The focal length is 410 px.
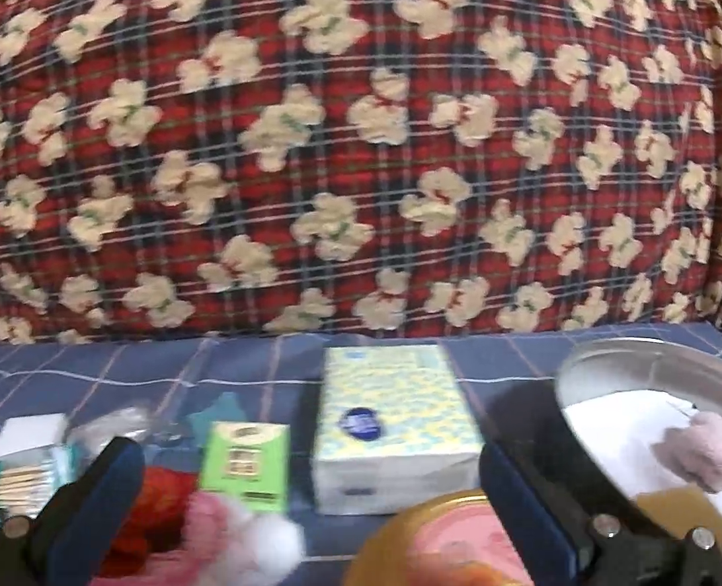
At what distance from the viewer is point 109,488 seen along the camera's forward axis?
75mm

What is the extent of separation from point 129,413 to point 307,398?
0.149 metres

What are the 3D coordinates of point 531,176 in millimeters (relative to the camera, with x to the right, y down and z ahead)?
(197, -135, 423)

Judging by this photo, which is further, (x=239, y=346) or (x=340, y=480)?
(x=239, y=346)

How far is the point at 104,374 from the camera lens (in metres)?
0.344

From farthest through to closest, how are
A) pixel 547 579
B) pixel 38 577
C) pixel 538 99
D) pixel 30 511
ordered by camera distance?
pixel 538 99 → pixel 30 511 → pixel 547 579 → pixel 38 577

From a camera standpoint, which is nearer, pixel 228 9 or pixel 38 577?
pixel 38 577

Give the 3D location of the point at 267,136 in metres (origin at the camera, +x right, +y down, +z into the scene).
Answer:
(-0.084, -0.148, 0.351)

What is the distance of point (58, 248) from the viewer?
0.348 meters

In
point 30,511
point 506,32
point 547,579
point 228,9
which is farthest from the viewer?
point 506,32

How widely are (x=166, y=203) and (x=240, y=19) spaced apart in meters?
0.198

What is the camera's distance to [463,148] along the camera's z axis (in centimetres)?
39.4

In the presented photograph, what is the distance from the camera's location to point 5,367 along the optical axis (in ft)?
1.088

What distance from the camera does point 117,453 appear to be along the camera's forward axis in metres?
0.083

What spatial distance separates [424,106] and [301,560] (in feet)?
1.290

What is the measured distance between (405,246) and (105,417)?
325 millimetres

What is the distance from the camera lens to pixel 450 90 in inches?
14.55

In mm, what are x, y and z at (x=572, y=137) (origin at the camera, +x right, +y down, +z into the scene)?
(259, -190, 415)

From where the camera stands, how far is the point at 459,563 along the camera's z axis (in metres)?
0.130

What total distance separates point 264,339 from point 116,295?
176mm

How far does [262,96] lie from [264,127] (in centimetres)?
3.0

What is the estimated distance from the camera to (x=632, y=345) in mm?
310

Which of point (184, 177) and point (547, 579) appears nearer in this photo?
point (547, 579)
